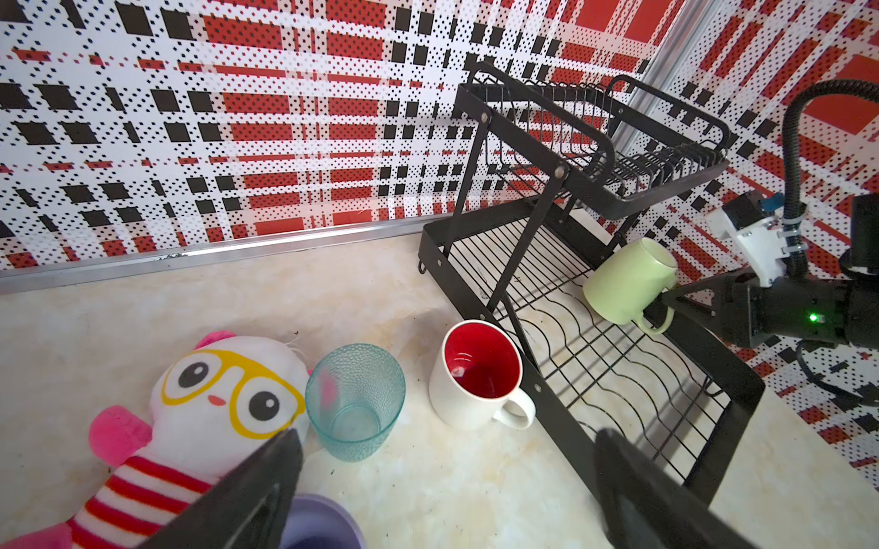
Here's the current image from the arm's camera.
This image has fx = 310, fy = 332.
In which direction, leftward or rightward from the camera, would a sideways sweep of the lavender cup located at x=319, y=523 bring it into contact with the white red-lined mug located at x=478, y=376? rightward
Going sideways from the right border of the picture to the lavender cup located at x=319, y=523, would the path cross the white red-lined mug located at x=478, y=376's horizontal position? yes
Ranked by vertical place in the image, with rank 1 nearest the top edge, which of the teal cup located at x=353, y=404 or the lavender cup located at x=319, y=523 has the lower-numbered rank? the teal cup
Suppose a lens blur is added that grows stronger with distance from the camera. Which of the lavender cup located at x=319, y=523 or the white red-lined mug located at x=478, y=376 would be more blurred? the white red-lined mug
